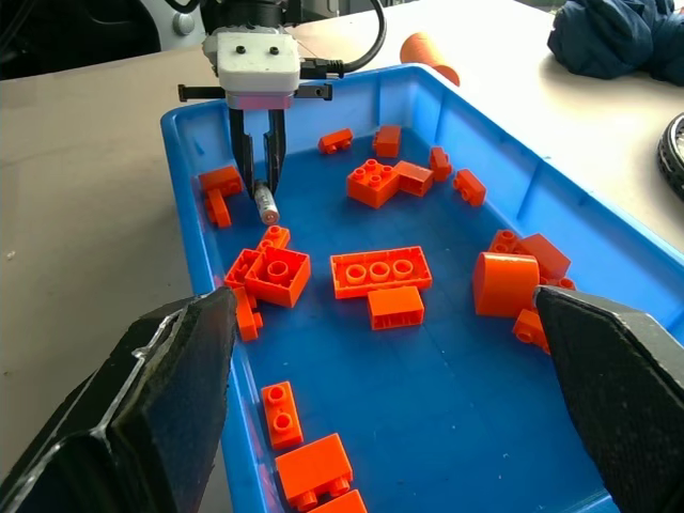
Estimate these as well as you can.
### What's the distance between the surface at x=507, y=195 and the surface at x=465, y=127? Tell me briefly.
approx 0.067 metres

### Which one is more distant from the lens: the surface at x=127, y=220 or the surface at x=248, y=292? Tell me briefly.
The surface at x=127, y=220.

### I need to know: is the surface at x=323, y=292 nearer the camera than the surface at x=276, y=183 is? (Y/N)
Y

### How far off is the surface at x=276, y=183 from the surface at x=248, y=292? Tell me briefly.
I get 0.101 metres.

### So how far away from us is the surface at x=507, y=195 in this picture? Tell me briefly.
Depth: 0.306 metres.

